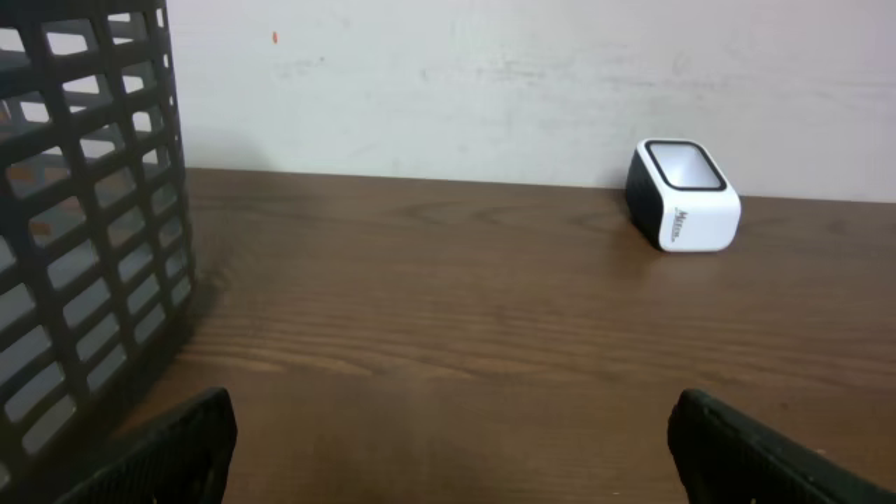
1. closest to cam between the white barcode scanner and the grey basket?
grey basket
